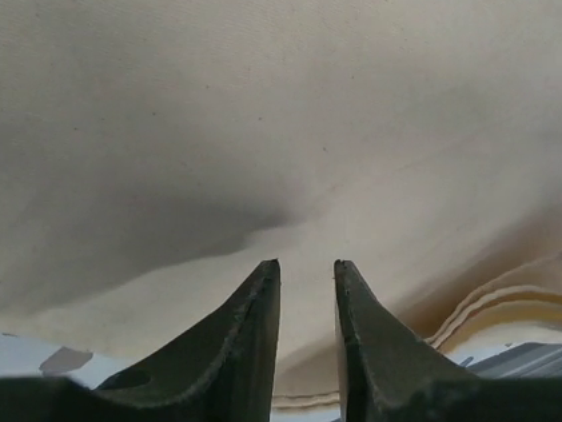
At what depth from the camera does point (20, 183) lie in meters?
0.119

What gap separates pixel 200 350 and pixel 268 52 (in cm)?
6.9

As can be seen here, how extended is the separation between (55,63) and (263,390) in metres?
0.074

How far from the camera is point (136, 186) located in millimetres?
132

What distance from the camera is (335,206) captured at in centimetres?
16.8

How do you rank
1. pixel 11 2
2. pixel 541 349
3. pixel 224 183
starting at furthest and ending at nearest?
pixel 541 349, pixel 224 183, pixel 11 2

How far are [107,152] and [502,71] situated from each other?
121 millimetres

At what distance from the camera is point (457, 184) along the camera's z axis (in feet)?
0.620

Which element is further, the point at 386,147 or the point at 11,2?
the point at 386,147

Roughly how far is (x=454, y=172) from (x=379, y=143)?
0.043 metres

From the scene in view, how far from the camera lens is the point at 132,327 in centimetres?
16.5

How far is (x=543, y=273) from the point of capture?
0.252 m

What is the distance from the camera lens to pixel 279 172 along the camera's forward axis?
14.7 centimetres

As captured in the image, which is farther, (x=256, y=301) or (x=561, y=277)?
(x=561, y=277)

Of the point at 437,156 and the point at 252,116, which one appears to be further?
the point at 437,156

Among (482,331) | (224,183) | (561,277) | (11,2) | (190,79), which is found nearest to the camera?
(11,2)

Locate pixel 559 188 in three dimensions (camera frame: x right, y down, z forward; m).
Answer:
(0.129, -0.010, 0.229)

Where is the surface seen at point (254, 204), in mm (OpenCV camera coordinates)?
(-7, -2, 152)

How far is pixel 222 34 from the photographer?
0.113 meters

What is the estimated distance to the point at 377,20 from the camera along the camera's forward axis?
0.127m

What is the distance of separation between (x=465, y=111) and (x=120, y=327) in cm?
12.7

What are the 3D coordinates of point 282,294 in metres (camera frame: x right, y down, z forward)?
(0.001, 0.029, 0.186)
